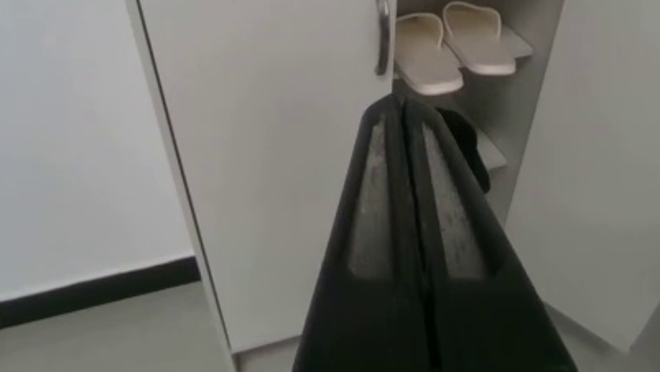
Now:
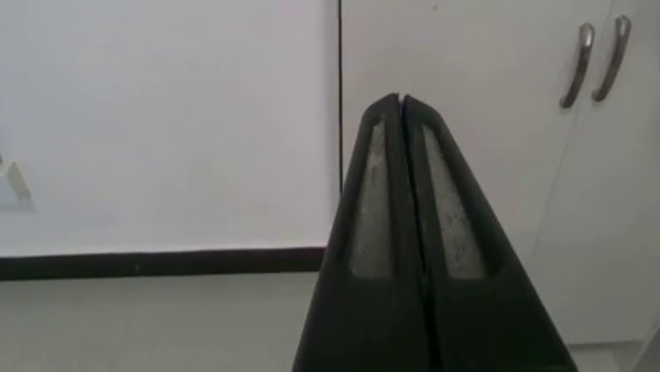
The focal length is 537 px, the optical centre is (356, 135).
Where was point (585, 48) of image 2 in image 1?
[384, 18]
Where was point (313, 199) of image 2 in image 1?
[181, 210]
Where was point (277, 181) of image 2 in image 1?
[138, 198]
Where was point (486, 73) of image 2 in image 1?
[299, 53]
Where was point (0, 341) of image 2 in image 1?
out of view
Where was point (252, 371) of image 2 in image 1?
out of view
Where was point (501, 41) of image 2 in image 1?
[306, 22]
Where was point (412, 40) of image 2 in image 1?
[218, 30]
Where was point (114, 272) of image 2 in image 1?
out of view
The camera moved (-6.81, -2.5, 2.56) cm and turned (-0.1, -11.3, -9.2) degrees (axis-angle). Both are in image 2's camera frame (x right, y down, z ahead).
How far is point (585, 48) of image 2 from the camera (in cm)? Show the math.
In image 1: (384, 18)
Lens distortion: small
Without the rotation = (384, 18) rotated by (0.1, 11.3, 9.2) degrees = (512, 28)
Shift in x = 512 − 585 = -73 px
Pixels from centre = 512 − 356 = 156 px
Depth = (focal length × move right − pixels from centre × move ahead) ÷ shift = (537 × (-6.81) − 156 × 2.56) ÷ (-73) = (-3656.97 − 399.36) ÷ (-73) = -4056.33 ÷ (-73) = 55.6 cm
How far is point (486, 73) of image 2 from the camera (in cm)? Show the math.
In image 1: (299, 53)
Lens distortion: small
Without the rotation = (299, 53) rotated by (0.1, 11.3, 9.2) degrees = (419, 52)
Shift in x = 419 − 486 = -67 px
Pixels from centre = 419 − 356 = 63 px
Depth = (focal length × move right − pixels from centre × move ahead) ÷ shift = (537 × (-6.81) − 63 × 2.56) ÷ (-67) = (-3656.97 − 161.28) ÷ (-67) = -3818.25 ÷ (-67) = 57.0 cm
